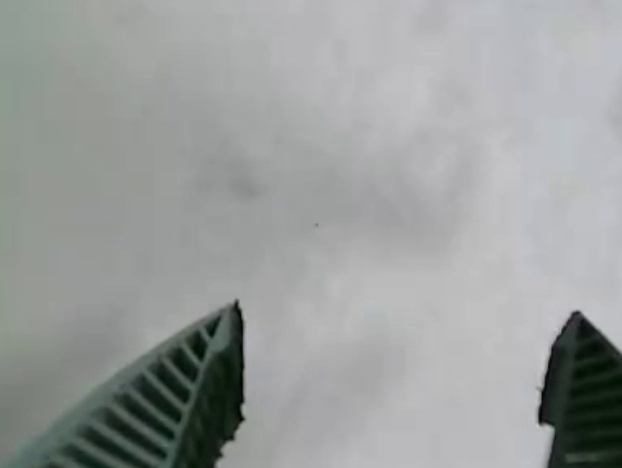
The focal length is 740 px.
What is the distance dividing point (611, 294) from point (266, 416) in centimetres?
6.8

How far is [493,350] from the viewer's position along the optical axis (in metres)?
0.144

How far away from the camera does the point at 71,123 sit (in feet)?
0.459

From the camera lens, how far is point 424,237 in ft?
0.463

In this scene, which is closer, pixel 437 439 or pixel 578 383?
pixel 578 383

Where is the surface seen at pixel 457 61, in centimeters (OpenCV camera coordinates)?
(2.7, -3.1, 13.6)

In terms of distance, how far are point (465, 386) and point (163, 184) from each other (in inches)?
2.71

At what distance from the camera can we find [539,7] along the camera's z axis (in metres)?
0.134

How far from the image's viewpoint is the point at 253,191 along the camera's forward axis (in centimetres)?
14.0

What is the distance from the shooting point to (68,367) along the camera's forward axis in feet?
0.483

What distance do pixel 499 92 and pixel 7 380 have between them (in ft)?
0.361

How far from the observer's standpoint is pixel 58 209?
5.62 inches

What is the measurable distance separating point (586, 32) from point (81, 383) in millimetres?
116

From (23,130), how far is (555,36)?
0.100 m

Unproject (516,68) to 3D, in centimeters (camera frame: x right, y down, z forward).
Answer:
(3.7, -3.0, 13.6)

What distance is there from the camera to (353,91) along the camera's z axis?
0.450 ft

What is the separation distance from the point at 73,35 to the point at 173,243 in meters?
0.044

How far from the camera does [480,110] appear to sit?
0.450ft

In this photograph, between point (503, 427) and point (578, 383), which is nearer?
point (578, 383)

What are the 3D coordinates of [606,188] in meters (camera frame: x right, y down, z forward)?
(0.053, -0.008, 0.139)
